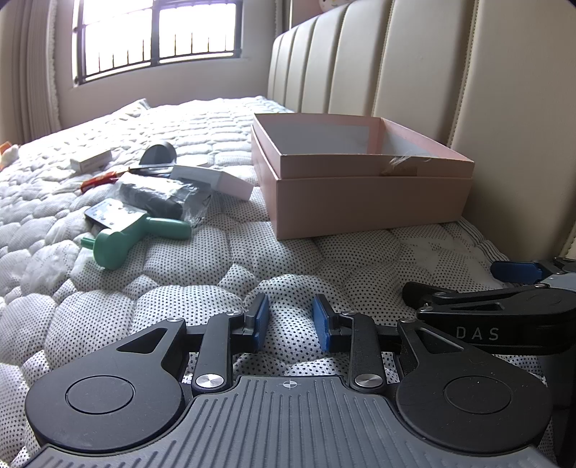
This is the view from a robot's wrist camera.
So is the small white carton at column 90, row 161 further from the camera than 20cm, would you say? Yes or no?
yes
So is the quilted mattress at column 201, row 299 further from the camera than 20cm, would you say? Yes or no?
no
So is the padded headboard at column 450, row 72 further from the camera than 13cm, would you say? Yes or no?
yes
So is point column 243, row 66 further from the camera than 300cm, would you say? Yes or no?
no
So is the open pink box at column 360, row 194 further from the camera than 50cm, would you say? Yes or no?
no
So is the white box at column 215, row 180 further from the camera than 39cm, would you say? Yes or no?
no
